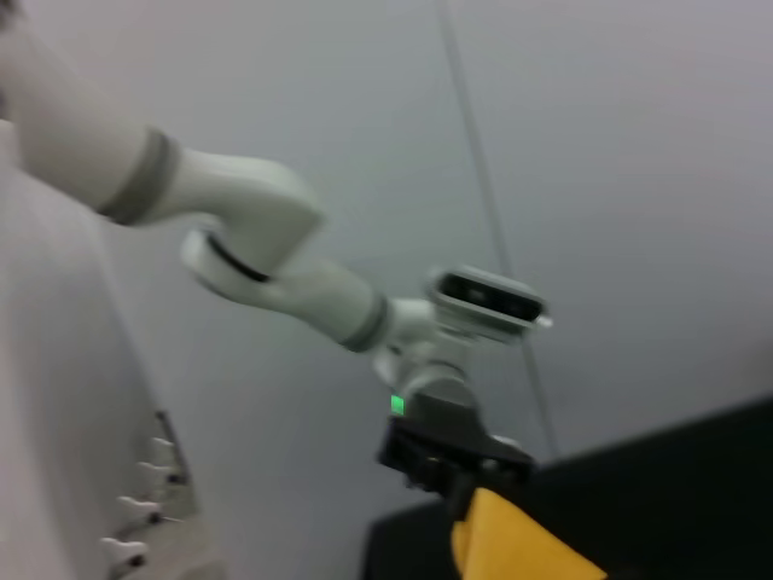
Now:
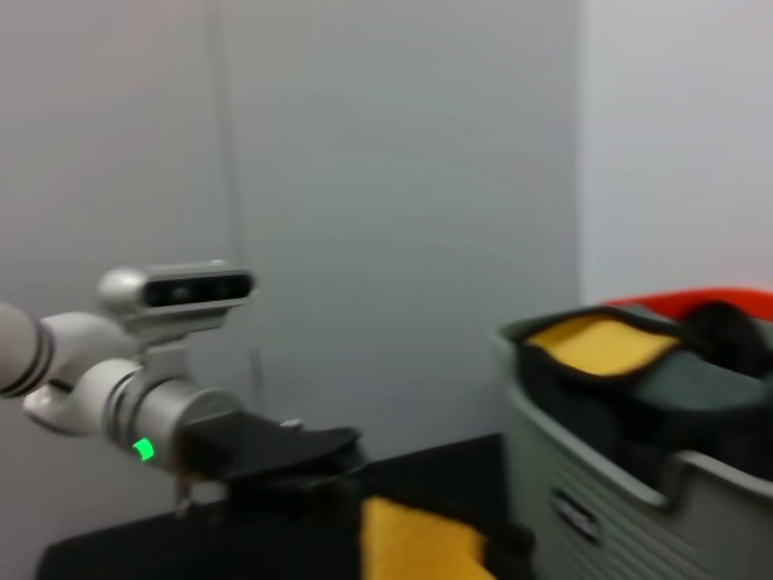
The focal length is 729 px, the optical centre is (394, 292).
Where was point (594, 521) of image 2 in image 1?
out of view
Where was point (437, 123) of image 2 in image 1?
[676, 84]
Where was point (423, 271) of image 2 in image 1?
[680, 234]
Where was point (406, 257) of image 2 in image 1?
[661, 224]
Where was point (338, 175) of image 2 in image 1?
[581, 156]
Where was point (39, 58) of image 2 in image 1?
[312, 108]
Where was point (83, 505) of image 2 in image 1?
[398, 488]
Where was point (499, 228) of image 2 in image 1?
[757, 178]
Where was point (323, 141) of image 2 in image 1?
[562, 127]
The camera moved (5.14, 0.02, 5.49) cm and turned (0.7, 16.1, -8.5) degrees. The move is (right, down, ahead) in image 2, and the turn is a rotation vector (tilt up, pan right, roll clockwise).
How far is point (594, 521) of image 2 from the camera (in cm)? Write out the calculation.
Match in image 1: out of view, so can't triangulate
Depth by eye: about 45.5 cm
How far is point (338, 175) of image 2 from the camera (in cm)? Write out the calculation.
Match in image 1: (581, 156)
Lens distortion: small
Without the rotation = (581, 156) rotated by (-0.7, -16.1, 8.5) degrees = (389, 183)
Parallax in x = 389 - 338 = 51 px
Pixels from centre = 389 - 394 = -5 px
Depth = (focal length * move right - pixels from centre * move ahead) / parallax = (729 * 5.14 - (-5) * 5.49) / 51 = (3747.06 - (-27.45)) / 51 = 3774.51 / 51 = 74.0 cm
